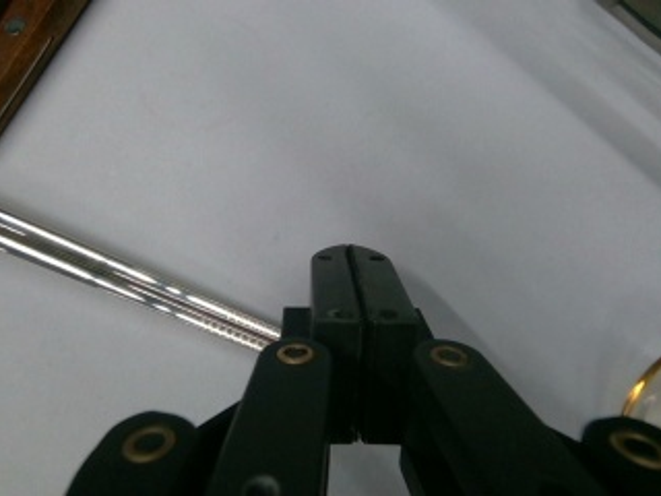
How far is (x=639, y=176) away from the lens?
0.118m

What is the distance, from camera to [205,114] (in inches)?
4.94

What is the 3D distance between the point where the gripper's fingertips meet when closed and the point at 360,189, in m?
0.024

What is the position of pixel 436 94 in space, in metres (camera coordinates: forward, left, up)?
(0.126, -0.029, 0.042)

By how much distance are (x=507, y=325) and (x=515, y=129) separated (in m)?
0.052

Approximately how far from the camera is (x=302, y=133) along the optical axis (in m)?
0.123

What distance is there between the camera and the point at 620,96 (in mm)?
124

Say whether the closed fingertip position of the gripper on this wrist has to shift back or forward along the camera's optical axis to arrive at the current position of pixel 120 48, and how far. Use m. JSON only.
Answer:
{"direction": "forward", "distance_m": 0.019}

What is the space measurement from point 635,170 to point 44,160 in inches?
6.26

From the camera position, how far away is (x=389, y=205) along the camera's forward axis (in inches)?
4.62

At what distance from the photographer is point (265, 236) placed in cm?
11.6

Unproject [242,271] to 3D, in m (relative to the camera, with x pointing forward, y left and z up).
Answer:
(0.114, 0.023, -0.006)

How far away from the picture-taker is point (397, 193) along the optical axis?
118 mm

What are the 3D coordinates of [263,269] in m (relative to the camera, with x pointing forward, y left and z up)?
(0.114, 0.017, -0.006)

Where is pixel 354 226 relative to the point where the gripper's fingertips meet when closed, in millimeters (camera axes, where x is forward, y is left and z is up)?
(4, -5, 12)

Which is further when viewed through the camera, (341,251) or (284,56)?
(284,56)

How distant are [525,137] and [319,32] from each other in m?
0.065

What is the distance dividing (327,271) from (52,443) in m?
0.080

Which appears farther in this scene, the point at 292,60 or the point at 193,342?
the point at 292,60

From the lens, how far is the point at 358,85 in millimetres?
127

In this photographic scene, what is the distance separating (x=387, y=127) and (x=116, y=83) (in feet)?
0.264

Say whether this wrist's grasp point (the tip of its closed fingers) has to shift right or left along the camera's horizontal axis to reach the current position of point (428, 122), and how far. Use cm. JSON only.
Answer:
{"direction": "right", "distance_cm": 2.5}

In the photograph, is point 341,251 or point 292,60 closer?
point 341,251

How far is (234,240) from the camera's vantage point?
116 millimetres
